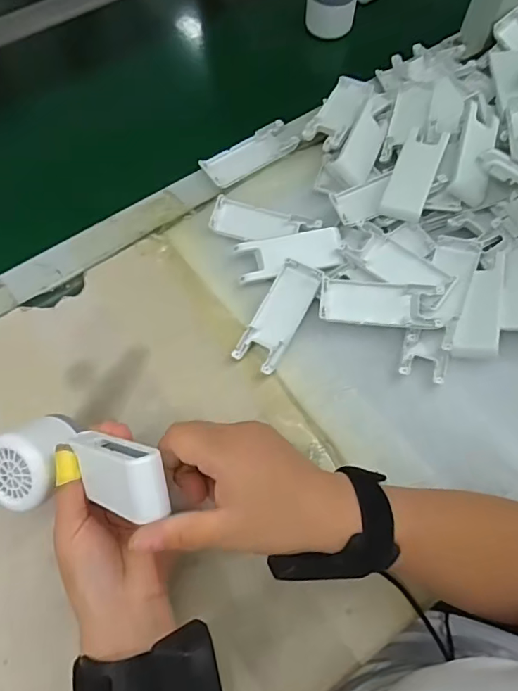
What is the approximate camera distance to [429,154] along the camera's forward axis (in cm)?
46.6

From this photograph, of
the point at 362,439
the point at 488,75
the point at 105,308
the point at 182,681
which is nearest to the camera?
the point at 182,681

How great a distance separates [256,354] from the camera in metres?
0.443

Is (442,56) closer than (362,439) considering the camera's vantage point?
No

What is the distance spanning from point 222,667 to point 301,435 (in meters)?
0.179

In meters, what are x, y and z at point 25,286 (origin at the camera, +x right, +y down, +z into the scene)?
(-0.221, -0.056, 0.473)

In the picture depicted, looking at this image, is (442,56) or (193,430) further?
(442,56)

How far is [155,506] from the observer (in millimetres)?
286

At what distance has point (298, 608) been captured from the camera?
375 mm

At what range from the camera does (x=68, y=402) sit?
0.430m

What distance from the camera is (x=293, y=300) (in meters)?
0.450

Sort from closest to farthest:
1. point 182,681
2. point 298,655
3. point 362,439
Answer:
point 182,681 → point 298,655 → point 362,439

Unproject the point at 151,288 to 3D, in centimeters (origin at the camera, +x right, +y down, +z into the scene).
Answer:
(-10.1, -5.3, 47.0)

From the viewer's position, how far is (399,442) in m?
0.418

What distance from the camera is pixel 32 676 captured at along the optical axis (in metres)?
0.355

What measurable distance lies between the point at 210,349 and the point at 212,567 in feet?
0.588

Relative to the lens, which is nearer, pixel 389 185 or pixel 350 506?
pixel 350 506

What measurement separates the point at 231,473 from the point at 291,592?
0.147 m

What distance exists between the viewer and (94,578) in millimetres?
304

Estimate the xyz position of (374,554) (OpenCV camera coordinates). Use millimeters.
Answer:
(71, 130, 309)

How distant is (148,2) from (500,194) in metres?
0.684

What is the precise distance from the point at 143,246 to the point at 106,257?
0.121ft

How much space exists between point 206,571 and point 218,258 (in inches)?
10.79
